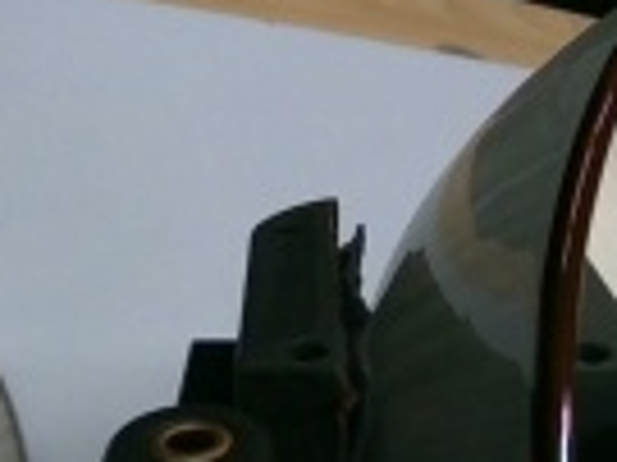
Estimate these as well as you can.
Find the depth of the spot at (x=29, y=121). Give it in inches. Answer: 13 inches
depth of the surface at (x=546, y=317)
Give it in inches. Answer: 3 inches
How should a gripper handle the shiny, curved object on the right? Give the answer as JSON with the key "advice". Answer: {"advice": "Grip it gently and steadily, since its smooth, glossy surface could slip or get scratched."}
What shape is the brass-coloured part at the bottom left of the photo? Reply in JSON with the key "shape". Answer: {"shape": "ring"}
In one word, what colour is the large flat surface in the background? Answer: White
What distance separates the surface at (x=194, y=166) from the surface at (x=47, y=258)? Give it in inches. Answer: 3 inches
Between the spot at (x=29, y=121) and the surface at (x=546, y=317), how far is it? Give it in inches. Answer: 11 inches
